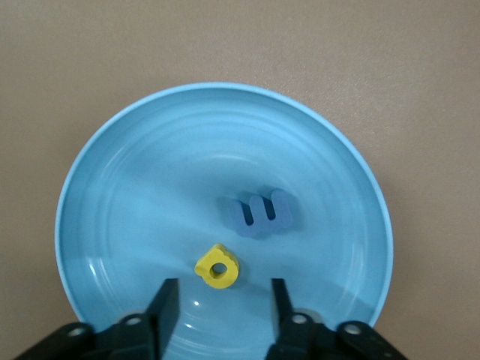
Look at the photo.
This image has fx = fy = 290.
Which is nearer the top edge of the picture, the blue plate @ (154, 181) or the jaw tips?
The blue plate @ (154, 181).
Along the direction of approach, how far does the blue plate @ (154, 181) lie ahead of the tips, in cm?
2.4 cm.
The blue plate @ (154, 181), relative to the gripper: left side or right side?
Left.
